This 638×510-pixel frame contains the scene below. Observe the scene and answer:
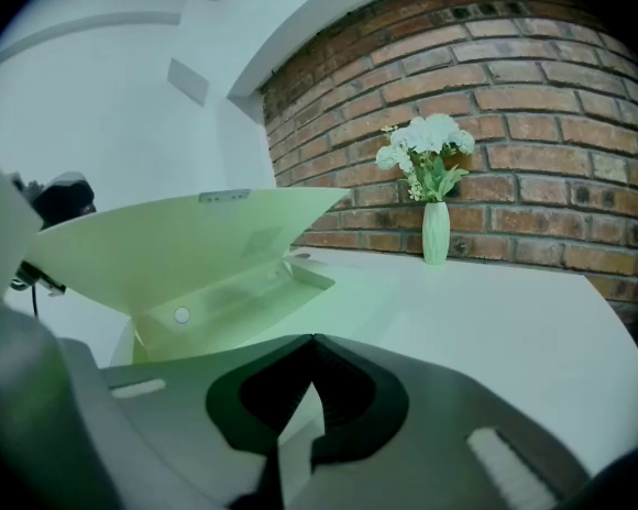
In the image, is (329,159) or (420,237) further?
(329,159)

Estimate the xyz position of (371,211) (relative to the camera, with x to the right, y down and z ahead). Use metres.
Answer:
(0.135, -0.112, 0.411)

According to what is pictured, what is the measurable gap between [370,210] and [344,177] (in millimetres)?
116

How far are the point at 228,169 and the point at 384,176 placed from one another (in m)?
0.52

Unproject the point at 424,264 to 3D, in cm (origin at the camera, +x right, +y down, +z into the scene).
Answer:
(22.4, 2.0, 32.1)

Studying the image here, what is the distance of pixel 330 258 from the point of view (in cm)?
46.5

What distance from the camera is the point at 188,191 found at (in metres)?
0.46

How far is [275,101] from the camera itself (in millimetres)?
486

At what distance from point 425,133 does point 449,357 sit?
0.29 metres

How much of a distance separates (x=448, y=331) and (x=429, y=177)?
0.23m

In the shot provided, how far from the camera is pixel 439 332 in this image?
16.5 centimetres

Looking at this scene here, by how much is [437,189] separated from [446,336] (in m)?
0.23

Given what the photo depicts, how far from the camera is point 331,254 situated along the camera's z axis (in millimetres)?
495

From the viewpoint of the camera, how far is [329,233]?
1.747 ft

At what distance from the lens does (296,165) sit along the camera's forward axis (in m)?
0.53

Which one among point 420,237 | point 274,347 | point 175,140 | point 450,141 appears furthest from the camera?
point 175,140

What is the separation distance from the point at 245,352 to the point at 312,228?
1.725ft

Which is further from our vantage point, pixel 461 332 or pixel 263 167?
pixel 263 167

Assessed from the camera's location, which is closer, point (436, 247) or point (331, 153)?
point (436, 247)

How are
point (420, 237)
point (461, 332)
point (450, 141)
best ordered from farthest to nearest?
point (420, 237) > point (450, 141) > point (461, 332)

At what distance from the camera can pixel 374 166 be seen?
36.4 centimetres

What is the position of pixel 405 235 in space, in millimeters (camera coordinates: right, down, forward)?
(206, -46, 371)

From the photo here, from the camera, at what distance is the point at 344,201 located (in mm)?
454
